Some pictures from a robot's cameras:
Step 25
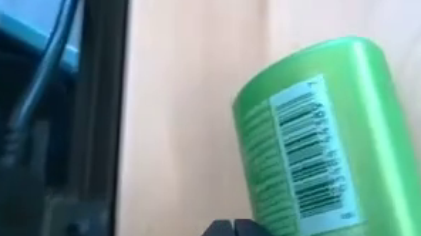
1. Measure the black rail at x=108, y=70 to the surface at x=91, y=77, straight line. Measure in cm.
0.7 cm
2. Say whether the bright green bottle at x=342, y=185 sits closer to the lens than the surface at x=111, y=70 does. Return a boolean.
True
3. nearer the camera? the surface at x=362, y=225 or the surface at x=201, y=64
The surface at x=362, y=225
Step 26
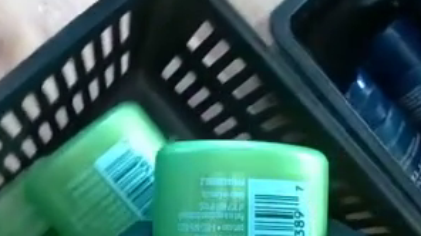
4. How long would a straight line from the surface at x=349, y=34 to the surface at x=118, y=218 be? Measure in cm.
12.3 cm
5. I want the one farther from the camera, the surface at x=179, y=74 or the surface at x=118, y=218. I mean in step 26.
The surface at x=179, y=74
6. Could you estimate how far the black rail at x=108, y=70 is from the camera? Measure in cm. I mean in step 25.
16.0 cm
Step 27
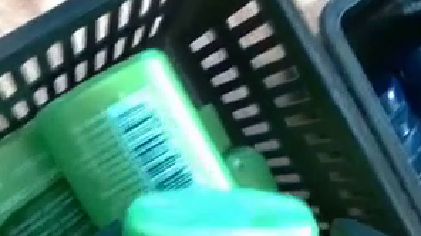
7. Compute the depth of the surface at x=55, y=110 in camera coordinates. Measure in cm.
11.4 cm
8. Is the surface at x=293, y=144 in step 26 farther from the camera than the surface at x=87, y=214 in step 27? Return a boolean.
True
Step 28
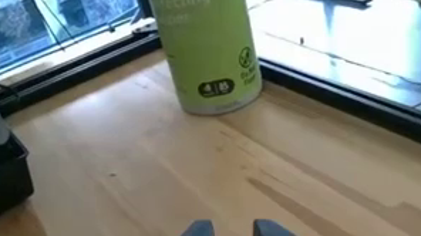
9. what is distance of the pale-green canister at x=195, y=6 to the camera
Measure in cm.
48.3 cm
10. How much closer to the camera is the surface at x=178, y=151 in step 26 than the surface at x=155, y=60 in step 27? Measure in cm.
2.9 cm
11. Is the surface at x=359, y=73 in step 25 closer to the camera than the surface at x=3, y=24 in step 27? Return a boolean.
True
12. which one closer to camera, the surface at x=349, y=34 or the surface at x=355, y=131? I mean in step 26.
The surface at x=355, y=131
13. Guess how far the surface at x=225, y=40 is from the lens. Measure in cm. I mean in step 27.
14.4 cm
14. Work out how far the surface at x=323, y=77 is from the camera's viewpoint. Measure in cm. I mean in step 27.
12.5 cm
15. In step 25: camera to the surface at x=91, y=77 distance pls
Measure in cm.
16.1 cm
